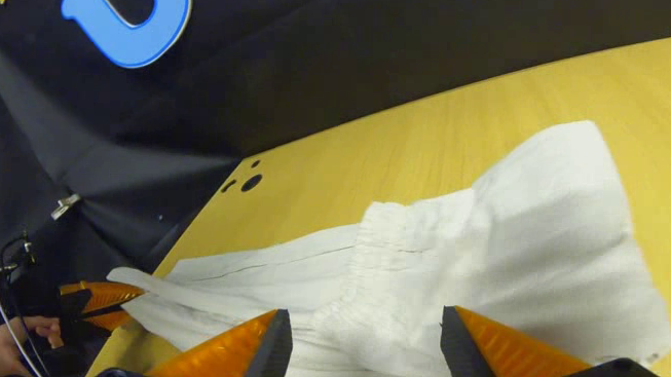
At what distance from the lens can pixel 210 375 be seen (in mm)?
92

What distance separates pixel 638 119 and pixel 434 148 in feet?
0.961

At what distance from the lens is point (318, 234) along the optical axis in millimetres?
412

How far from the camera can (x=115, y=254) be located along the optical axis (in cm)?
86.3

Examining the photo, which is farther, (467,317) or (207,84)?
(207,84)

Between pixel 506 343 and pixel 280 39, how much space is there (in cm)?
55.6

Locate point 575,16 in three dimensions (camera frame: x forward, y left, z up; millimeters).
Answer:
(359, -388, 315)

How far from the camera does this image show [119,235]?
0.878 metres

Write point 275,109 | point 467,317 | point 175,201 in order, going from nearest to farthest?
point 467,317 < point 275,109 < point 175,201

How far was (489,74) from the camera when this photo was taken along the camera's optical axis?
0.512 meters

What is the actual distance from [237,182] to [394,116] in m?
0.404

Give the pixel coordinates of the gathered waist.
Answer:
(383, 263)

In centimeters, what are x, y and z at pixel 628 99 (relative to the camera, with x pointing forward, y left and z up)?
(29.5, -39.1, 13.2)

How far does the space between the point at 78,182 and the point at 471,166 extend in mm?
1074

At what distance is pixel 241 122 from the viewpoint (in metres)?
0.711

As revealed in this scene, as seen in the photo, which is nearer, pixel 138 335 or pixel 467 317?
pixel 467 317

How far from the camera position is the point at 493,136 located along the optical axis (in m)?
0.399

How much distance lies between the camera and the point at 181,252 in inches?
23.81

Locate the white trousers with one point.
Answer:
[480, 257]
